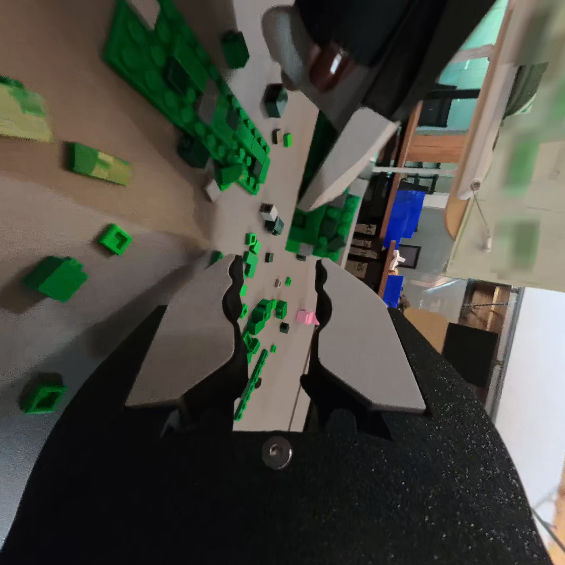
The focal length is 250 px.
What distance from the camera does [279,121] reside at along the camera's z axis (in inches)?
6.66

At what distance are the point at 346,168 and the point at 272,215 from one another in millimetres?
82

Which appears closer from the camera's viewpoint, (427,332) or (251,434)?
(251,434)

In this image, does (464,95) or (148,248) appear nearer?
(148,248)

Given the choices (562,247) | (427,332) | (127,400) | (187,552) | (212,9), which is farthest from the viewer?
(427,332)

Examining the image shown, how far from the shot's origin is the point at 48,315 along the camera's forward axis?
0.07 m

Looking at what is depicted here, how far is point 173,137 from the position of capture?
0.10m

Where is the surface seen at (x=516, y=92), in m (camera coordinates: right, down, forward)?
(0.264, -0.216, 0.286)

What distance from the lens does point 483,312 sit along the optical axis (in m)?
3.41

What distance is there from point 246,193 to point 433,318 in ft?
5.41

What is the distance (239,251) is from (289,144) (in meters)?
0.09

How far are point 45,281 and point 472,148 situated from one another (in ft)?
1.41

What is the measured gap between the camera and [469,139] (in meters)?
0.32

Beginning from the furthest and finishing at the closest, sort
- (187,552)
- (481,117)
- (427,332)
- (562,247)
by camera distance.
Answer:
(427,332) → (562,247) → (481,117) → (187,552)

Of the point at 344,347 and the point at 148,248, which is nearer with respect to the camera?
the point at 344,347

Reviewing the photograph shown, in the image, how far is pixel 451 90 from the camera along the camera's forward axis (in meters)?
1.53

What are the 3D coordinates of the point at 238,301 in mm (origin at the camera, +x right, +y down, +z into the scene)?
(-19, 8, 108)

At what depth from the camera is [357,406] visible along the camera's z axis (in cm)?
6.5

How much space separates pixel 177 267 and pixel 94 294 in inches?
1.44

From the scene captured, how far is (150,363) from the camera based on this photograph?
0.232 ft

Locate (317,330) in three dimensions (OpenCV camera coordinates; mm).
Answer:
(62, 87, 468)

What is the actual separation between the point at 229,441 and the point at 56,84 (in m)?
0.10

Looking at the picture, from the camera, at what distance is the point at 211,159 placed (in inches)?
4.70
